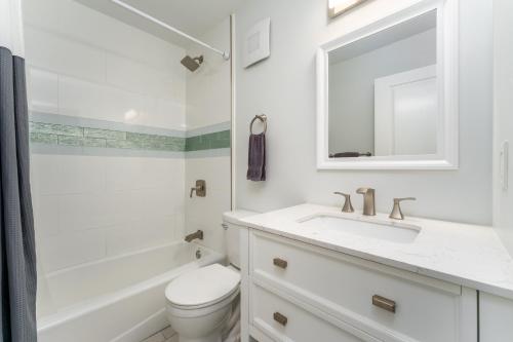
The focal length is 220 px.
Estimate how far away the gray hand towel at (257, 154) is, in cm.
155.4
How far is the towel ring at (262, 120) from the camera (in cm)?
157.9
